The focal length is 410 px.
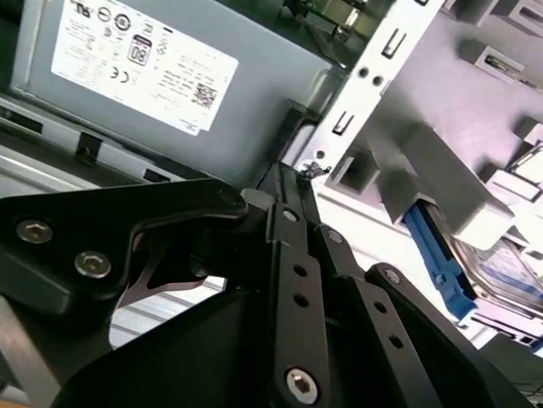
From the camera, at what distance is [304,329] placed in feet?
0.25

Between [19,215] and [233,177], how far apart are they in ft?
0.46

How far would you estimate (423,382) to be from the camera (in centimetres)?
7.5

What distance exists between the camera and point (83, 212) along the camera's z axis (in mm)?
83

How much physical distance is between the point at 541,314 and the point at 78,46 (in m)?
0.32

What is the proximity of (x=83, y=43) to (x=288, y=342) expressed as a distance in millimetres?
169

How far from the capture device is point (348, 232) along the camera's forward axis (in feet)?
1.37

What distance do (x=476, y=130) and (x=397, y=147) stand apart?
0.07m

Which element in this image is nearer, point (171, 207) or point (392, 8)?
point (171, 207)

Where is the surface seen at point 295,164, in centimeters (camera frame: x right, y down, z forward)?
(1.1, -1.9, 19.3)

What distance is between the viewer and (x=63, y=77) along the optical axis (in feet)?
0.61

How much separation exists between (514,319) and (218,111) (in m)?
0.23

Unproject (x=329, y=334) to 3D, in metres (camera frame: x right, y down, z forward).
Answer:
(0.013, 0.029, 0.090)

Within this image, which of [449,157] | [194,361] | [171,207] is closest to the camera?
[194,361]

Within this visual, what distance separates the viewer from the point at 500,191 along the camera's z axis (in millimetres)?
377

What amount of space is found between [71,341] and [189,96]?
143 millimetres

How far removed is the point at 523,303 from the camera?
0.900ft

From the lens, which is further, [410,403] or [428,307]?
[428,307]

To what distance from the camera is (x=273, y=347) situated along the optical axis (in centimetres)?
6.8

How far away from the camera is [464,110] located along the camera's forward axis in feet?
1.13

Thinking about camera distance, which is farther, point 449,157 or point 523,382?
point 523,382

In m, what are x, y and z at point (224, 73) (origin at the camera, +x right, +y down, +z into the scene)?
(-0.021, -0.060, 0.185)

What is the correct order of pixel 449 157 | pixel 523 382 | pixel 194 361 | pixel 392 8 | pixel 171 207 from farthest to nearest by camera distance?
pixel 523 382
pixel 449 157
pixel 392 8
pixel 171 207
pixel 194 361
